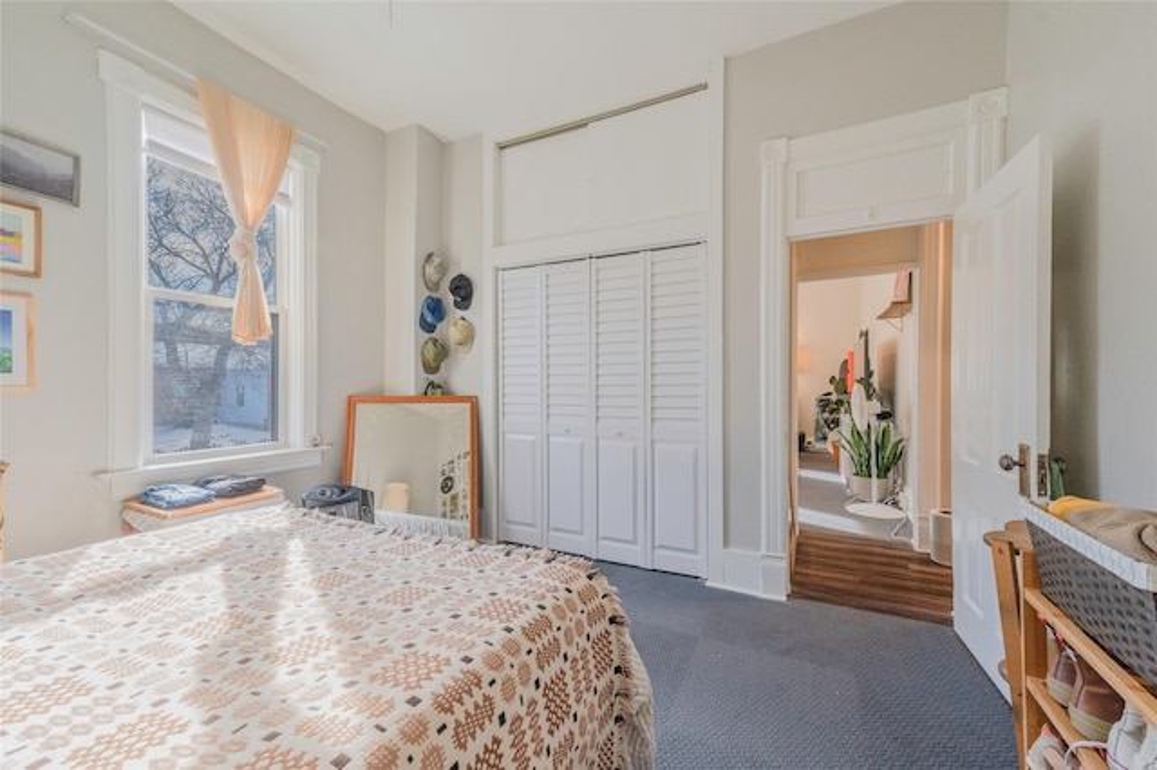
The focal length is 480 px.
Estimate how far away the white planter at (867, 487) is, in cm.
445.3
